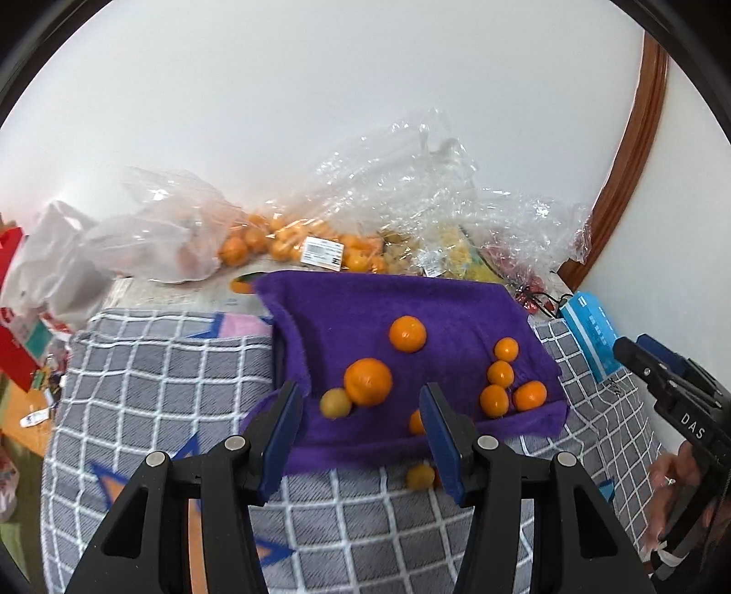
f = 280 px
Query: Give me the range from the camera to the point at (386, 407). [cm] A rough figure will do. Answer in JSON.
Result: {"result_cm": 26}
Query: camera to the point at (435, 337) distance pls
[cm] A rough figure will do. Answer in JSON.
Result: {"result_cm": 34}
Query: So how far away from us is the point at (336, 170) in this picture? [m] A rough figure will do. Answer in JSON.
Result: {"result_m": 0.32}
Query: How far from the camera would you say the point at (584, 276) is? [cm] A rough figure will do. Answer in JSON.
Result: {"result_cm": 57}
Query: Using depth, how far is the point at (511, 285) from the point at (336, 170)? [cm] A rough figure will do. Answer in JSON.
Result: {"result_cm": 32}
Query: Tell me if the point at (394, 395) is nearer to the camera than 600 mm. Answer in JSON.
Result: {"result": true}
